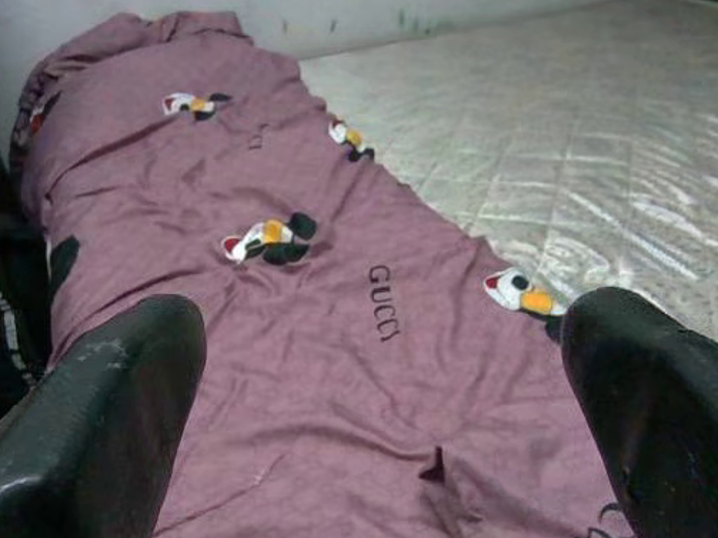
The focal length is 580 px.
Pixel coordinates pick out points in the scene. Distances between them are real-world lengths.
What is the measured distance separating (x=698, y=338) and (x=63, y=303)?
73.7 centimetres

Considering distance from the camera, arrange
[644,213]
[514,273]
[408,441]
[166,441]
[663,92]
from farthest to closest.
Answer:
[663,92]
[644,213]
[514,273]
[408,441]
[166,441]

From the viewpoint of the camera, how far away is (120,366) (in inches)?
2.80

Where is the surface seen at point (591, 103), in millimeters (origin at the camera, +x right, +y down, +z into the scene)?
(437, -311, 1113)

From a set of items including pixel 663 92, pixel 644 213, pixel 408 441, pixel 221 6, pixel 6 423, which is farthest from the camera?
pixel 221 6

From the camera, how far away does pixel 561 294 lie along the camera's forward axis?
66.6 centimetres

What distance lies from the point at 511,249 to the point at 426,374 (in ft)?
0.88

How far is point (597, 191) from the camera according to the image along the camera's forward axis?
0.84 m

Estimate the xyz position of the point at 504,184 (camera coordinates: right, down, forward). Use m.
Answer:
(0.215, -0.124, 0.872)

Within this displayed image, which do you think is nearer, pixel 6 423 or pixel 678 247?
pixel 6 423

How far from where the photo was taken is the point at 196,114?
1.05m

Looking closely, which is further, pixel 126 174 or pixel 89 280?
pixel 126 174

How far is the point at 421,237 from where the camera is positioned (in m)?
0.71

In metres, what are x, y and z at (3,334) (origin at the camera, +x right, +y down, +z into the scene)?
(-0.592, 0.109, 0.950)

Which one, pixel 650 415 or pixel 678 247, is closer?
pixel 650 415

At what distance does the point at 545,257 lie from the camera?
0.72 meters

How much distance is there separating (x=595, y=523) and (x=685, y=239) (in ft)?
1.62

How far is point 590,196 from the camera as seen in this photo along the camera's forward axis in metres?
0.83

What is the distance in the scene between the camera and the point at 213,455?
0.47 meters

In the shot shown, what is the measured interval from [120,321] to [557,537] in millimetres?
356

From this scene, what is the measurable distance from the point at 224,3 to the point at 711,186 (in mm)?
1034

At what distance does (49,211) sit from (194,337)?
90.1cm

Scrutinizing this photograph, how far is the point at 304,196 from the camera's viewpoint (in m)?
0.81
